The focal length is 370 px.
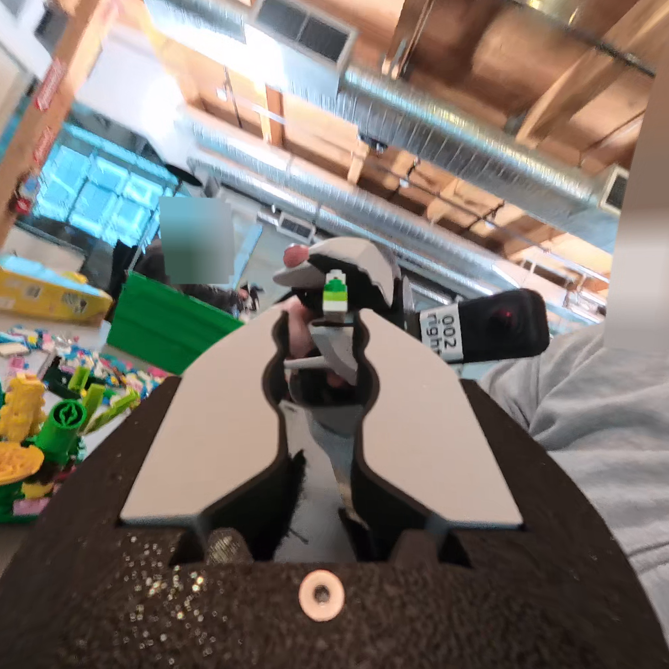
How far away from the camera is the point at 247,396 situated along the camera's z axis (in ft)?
0.284

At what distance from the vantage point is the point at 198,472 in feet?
0.224

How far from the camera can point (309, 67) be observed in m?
2.539

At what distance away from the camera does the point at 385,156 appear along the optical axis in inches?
179.81

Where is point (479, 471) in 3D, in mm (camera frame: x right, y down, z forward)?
(28, 26, 72)

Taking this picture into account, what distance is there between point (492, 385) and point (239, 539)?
0.393 m

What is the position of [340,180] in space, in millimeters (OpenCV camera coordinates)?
(65, -2037, 4932)

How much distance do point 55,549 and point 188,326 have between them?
1.926 ft

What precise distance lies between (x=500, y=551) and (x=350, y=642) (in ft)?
0.093

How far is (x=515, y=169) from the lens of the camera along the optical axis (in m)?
2.806

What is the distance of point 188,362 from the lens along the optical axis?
60.8 cm

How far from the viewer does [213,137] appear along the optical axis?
15.490 feet

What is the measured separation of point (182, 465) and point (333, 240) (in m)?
0.120

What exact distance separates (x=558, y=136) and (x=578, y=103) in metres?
0.761

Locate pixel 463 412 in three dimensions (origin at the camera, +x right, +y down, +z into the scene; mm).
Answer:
(29, 18, 85)

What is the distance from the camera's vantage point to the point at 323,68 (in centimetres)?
248.2

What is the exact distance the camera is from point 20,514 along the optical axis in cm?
16.7

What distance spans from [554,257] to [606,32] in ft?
8.003
